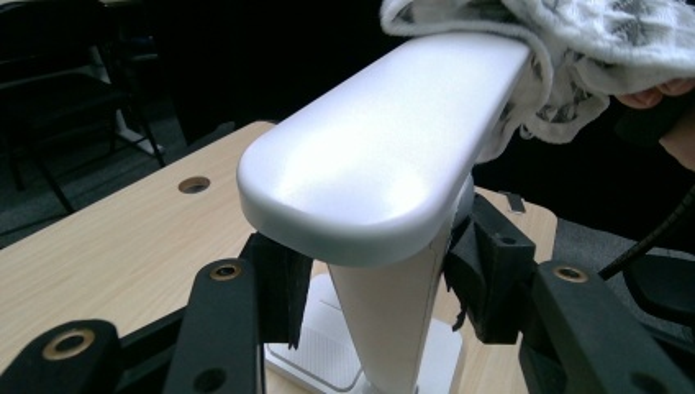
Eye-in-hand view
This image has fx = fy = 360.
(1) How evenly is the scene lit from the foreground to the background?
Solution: The foreground is well lit, while the background is very dark.
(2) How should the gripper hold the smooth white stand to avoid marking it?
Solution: Grip gently and evenly on both sides
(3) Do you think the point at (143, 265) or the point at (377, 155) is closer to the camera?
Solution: The point at (377, 155).
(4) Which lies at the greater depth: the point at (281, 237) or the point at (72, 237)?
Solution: The point at (72, 237).
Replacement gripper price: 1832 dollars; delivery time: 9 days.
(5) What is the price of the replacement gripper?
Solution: The replacement gripper costs 1832 dollars.
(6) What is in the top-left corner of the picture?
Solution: A dark folding chair
